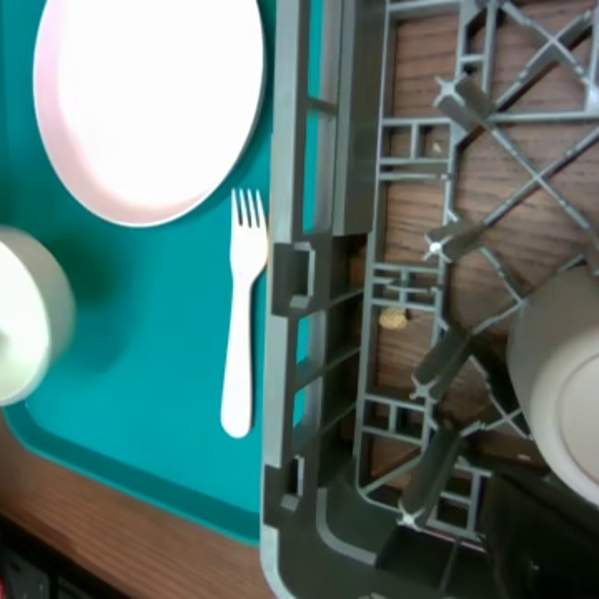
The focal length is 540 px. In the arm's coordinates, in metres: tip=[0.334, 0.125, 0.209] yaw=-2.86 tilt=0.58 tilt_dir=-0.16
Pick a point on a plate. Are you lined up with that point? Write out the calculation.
Plate: pixel (147, 65)
Going straight down, the gripper lands at: (445, 302)
Error right in the picture ~ -0.194 m
Error up in the picture ~ 0.133 m
Picture right, in the arm's axes = (cos(yaw), sin(yaw)) = (cos(-2.86), sin(-2.86)) = (-0.961, -0.278)
Picture up, in the arm's axes = (-sin(yaw), cos(yaw)) = (0.278, -0.961)
Move = error right * picture right + error up * picture up = -0.194 * (-0.961, -0.278) + 0.133 * (0.278, -0.961) = (0.223, -0.074) m
Goal = tip + move = (0.334, 0.125) + (0.223, -0.074) = (0.557, 0.051) m
Distance to move = sqrt(0.223**2 + (-0.074)**2) = 0.235 m
Lined up (within 0.02 m)? 0.235 >= 0.02, so no
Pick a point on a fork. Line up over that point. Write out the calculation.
Fork: pixel (247, 207)
Going straight down, the gripper lands at: (445, 302)
Error right in the picture ~ -0.119 m
Error up in the picture ~ 0.044 m
Picture right, in the arm's axes = (cos(yaw), sin(yaw)) = (cos(-2.86), sin(-2.86)) = (-0.961, -0.278)
Picture up, in the arm's axes = (-sin(yaw), cos(yaw)) = (0.278, -0.961)
Move = error right * picture right + error up * picture up = -0.119 * (-0.961, -0.278) + 0.044 * (0.278, -0.961) = (0.127, -0.009) m
Goal = tip + move = (0.334, 0.125) + (0.127, -0.009) = (0.461, 0.116) m
Distance to move = sqrt(0.127**2 + (-0.009)**2) = 0.127 m
Lined up before the move (within 0.02 m)? 0.127 >= 0.02, so no
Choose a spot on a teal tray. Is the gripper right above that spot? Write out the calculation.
Teal tray: pixel (117, 418)
Going straight down, the gripper lands at: (445, 302)
Error right in the picture ~ -0.237 m
Error up in the picture ~ -0.121 m
Picture right, in the arm's axes = (cos(yaw), sin(yaw)) = (cos(-2.86), sin(-2.86)) = (-0.961, -0.278)
Picture up, in the arm's axes = (-sin(yaw), cos(yaw)) = (0.278, -0.961)
Move = error right * picture right + error up * picture up = -0.237 * (-0.961, -0.278) + (-0.121) * (0.278, -0.961) = (0.194, 0.182) m
Goal = tip + move = (0.334, 0.125) + (0.194, 0.182) = (0.528, 0.307) m
Distance to move = sqrt(0.194**2 + 0.182**2) = 0.266 m
Lined up (within 0.02 m)? 0.266 >= 0.02, so no
